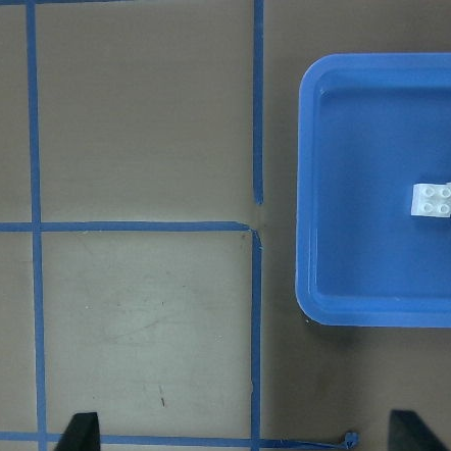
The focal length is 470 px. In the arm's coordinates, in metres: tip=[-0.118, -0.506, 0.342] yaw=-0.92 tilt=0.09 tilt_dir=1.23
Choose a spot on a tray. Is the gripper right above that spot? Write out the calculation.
Tray: pixel (309, 205)
Where the gripper would land: (241, 288)
Error right in the picture ≈ 0.070 m
Error up in the picture ≈ 0.085 m
Picture right, in the arm's axes = (cos(yaw), sin(yaw)) = (cos(-0.92), sin(-0.92)) = (0.606, -0.796)
Picture up, in the arm's axes = (-sin(yaw), cos(yaw)) = (0.796, 0.606)
Move = error right × picture right + error up × picture up = 0.070 × (0.606, -0.796) + 0.085 × (0.796, 0.606) = (0.110, -0.004) m
New position = tip + move = (-0.118, -0.506) + (0.110, -0.004) = (-0.008, -0.510) m
Distance to move = √(0.110² + (-0.004)²) = 0.110 m
Lined up (within 0.02 m)? 0.110 ≥ 0.02, so no
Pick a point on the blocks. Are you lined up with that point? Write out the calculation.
Blocks: pixel (449, 201)
Where the gripper would land: (241, 288)
Error right in the picture ≈ 0.209 m
Error up in the picture ≈ 0.086 m
Picture right, in the arm's axes = (cos(yaw), sin(yaw)) = (cos(-0.92), sin(-0.92)) = (0.606, -0.796)
Picture up, in the arm's axes = (-sin(yaw), cos(yaw)) = (0.796, 0.606)
Move = error right × picture right + error up × picture up = 0.209 × (0.606, -0.796) + 0.086 × (0.796, 0.606) = (0.195, -0.114) m
New position = tip + move = (-0.118, -0.506) + (0.195, -0.114) = (0.077, -0.620) m
Distance to move = √(0.195² + (-0.114)²) = 0.226 m
Lined up (within 0.02 m)? 0.226 ≥ 0.02, so no
